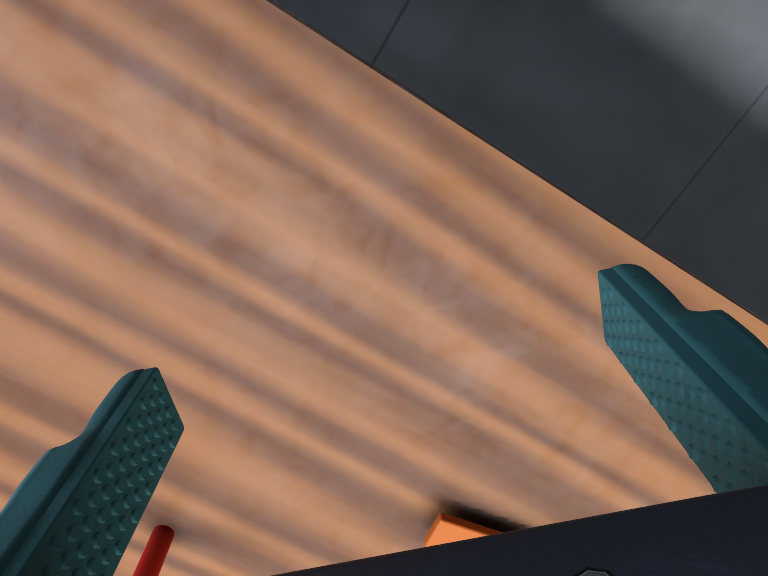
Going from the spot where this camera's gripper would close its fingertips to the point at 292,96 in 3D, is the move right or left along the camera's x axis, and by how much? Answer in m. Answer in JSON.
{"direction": "left", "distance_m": 0.048}

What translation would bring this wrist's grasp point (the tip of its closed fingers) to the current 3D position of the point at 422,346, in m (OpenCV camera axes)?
(0.025, 0.020, 0.227)

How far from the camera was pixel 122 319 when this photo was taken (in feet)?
1.21

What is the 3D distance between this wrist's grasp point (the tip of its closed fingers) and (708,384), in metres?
0.08

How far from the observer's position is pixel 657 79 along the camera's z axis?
1.03 meters

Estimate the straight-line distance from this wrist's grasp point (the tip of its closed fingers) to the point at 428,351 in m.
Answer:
0.23

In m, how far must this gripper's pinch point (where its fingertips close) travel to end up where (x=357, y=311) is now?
0.22

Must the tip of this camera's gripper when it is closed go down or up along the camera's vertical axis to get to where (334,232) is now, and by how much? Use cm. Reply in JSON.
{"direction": "up", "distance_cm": 4.9}

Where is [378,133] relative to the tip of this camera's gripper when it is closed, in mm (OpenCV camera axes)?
(-2, -101, 176)

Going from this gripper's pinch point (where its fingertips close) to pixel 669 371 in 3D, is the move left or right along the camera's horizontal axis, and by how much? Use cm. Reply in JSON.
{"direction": "right", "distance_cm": 5.3}

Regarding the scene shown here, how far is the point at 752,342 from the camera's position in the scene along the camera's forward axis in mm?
103

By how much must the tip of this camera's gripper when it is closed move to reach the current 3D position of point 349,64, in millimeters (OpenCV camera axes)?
(-17, -133, 162)

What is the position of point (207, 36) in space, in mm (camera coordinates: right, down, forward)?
(-90, -129, 308)

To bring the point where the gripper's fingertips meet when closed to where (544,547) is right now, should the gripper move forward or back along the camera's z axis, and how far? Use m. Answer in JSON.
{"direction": "back", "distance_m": 0.092}

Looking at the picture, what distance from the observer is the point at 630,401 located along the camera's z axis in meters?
0.40

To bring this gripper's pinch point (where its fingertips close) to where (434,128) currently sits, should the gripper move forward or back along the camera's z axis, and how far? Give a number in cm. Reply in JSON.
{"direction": "forward", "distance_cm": 17.5}

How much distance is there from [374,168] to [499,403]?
0.18 meters

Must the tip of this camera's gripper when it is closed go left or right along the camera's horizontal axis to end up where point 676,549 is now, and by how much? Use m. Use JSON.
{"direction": "right", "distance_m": 0.028}

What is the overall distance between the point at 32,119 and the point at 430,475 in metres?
0.33

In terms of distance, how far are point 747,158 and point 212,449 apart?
1.09 metres
